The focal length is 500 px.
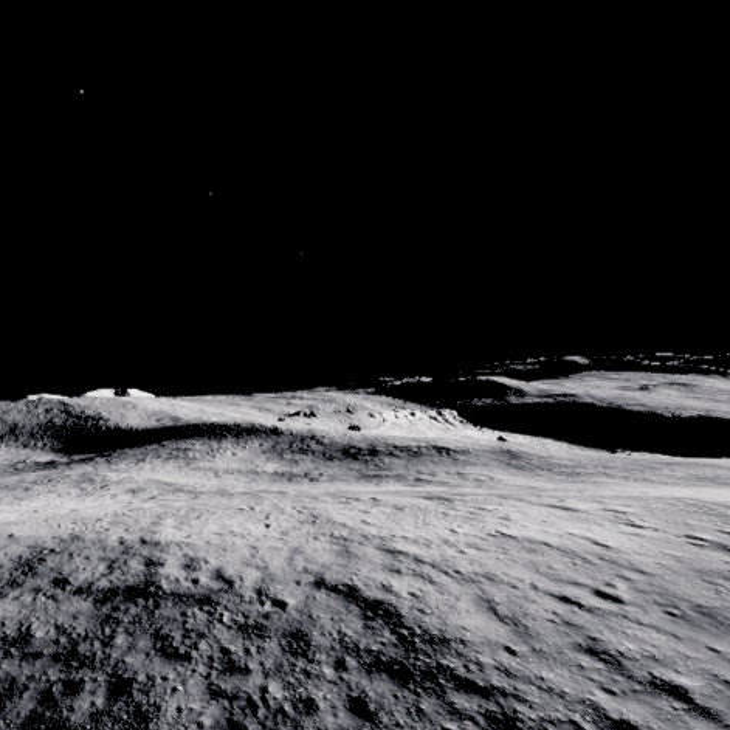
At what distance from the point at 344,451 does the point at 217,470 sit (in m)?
19.0

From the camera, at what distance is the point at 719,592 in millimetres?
11086

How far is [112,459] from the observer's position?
222 feet

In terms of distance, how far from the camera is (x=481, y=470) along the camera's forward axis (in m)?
54.6

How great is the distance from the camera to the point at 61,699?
26.0 ft

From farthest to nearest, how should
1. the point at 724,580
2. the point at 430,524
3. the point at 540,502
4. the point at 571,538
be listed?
the point at 540,502, the point at 430,524, the point at 571,538, the point at 724,580

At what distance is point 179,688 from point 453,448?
63.2 metres

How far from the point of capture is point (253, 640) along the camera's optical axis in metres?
9.37

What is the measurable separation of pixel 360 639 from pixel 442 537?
6.82 meters

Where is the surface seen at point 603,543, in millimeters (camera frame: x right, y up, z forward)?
(7508, -5737, 14793)

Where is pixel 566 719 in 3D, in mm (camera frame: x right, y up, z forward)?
(3124, -5556, 7039)

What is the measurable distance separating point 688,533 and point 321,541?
12281 millimetres

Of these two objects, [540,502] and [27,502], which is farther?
[27,502]

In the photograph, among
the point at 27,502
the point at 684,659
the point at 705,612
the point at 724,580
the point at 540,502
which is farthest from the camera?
the point at 27,502

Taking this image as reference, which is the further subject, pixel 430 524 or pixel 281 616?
pixel 430 524

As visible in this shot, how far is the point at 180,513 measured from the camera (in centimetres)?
2009

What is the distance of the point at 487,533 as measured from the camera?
629 inches

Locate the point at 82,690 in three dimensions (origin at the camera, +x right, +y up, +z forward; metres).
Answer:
(-4.81, -5.64, 8.12)

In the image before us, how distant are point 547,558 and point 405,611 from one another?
5177mm

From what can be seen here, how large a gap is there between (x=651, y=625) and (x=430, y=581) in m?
4.91

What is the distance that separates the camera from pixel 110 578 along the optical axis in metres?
12.4

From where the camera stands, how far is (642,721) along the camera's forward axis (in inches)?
274
